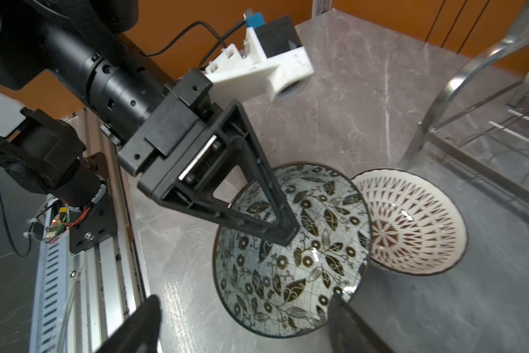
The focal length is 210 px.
For the next grasp on the leaf-patterned bowl located at column 277, row 283, shift left or shift right?

Right

